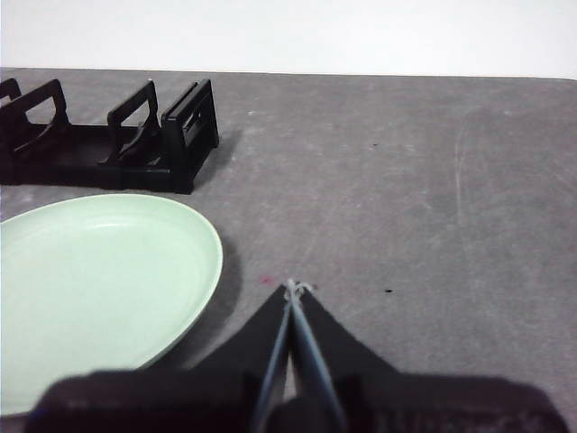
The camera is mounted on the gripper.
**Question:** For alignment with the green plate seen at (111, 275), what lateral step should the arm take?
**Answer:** 0.139 m left.

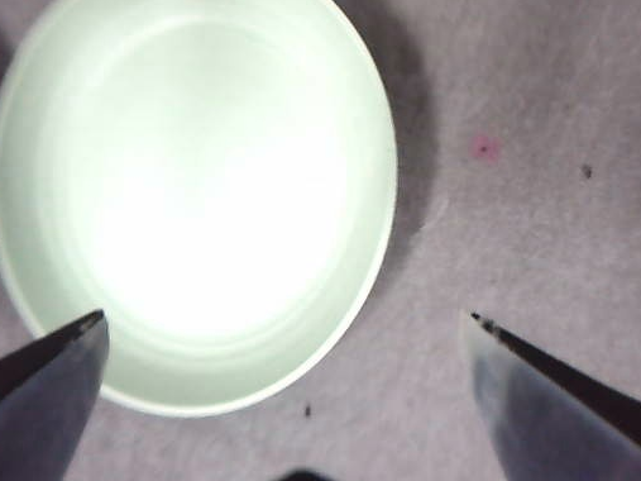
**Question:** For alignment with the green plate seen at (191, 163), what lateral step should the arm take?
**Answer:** 0.049 m left.

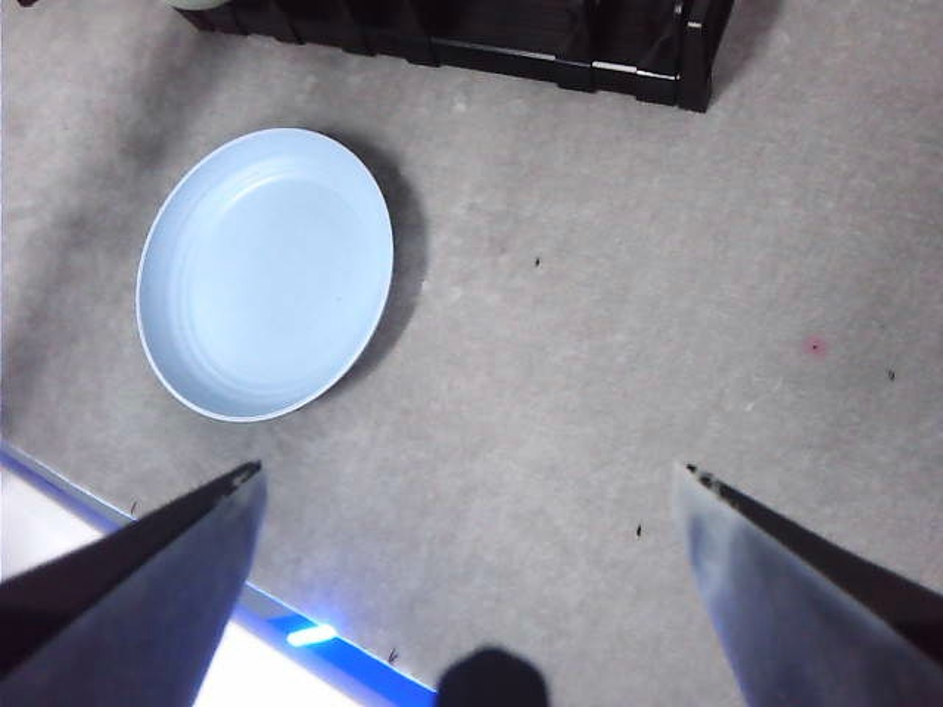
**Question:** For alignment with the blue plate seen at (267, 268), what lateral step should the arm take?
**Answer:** 0.151 m left.

